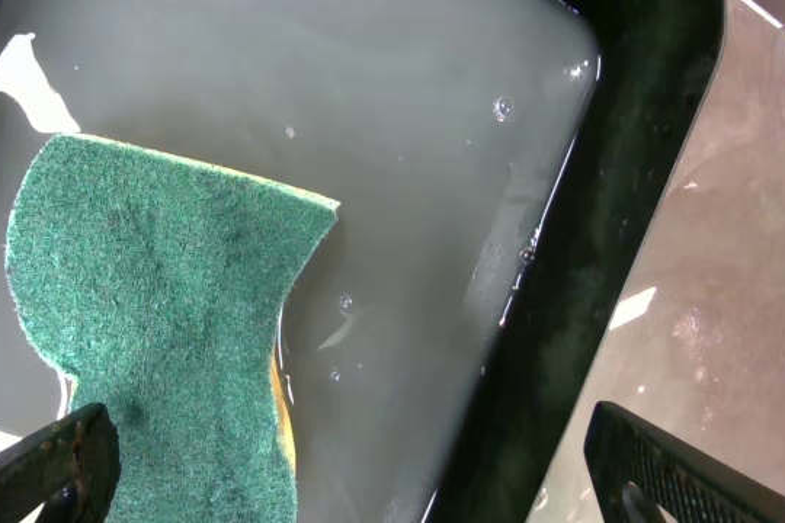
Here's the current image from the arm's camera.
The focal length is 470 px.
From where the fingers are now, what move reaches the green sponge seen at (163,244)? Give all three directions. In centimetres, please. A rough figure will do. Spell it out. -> Four centimetres left, then three centimetres up, then two centimetres forward
